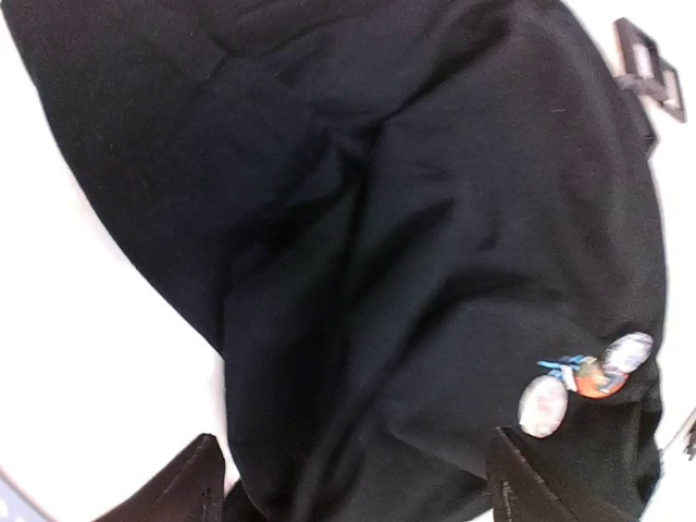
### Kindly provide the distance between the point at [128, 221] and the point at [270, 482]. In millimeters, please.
roughly 142 millimeters

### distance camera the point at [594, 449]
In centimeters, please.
roughly 22 centimeters

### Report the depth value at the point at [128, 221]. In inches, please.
roughly 6 inches

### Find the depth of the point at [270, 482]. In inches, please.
roughly 6 inches

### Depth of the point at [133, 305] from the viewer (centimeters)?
roughly 16 centimeters

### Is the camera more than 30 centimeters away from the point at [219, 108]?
no

